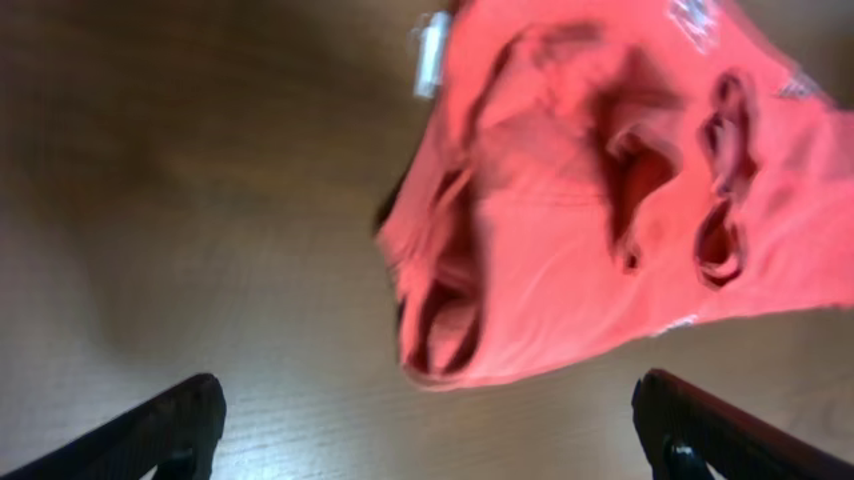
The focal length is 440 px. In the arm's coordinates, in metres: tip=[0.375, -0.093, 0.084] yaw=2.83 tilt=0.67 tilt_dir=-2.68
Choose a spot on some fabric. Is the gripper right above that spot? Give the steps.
Fabric: at (623, 204)
Going straight down, the gripper lands at: (312, 320)
Gap right in the image ≈ 0.148 m
Gap up in the image ≈ 0.052 m
Image right, in the arm's axes = (cos(yaw), sin(yaw)) = (cos(2.83), sin(2.83)) = (-0.952, 0.307)
Image up, in the arm's axes = (-sin(yaw), cos(yaw)) = (-0.307, -0.952)
Move = gap right × image right + gap up × image up = 0.148 × (-0.952, 0.307) + 0.052 × (-0.307, -0.952) = (-0.157, -0.004) m
Goal = tip + move = (0.375, -0.093) + (-0.157, -0.004) = (0.218, -0.097) m
Distance to move = √((-0.157)² + (-0.004)²) = 0.157 m
Lined up (within 0.02 m)? 0.157 ≥ 0.02, so no
